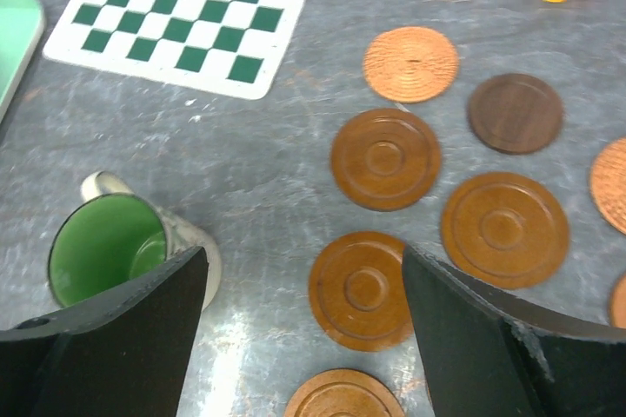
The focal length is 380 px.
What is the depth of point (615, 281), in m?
0.322
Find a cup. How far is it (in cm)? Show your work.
Location: (121, 234)
Edge pixels: (54, 238), (213, 242)
Size in the image = √((213 - 54)² + (242 - 238)²) = 159 px
True size ≈ 13.7 cm
Depth = focal length × true size / size in the image = 380 × 13.7 / 159 = 32.7 cm
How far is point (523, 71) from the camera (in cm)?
38.9
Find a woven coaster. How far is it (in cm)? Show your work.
Location: (410, 60)
Edge pixels: (363, 64), (458, 64)
Size in the image = 458 - 363 = 95 px
True size ≈ 10.1 cm
Depth = focal length × true size / size in the image = 380 × 10.1 / 95 = 40.4 cm
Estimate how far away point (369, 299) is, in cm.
34.4
